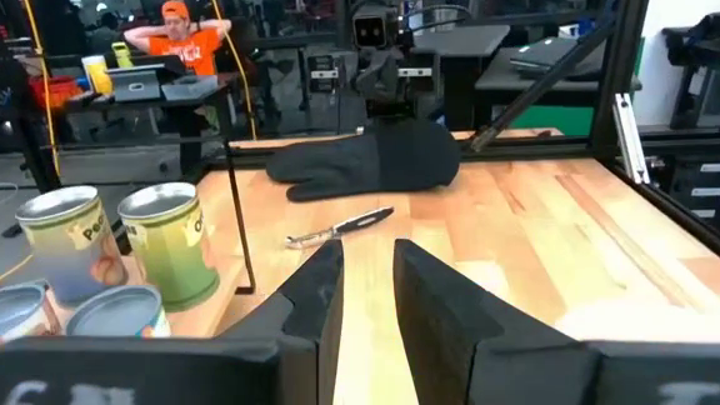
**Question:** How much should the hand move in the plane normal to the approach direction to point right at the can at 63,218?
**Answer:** 24.1 cm left / 9.1 cm down.

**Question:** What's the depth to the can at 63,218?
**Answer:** ~34.8 cm.

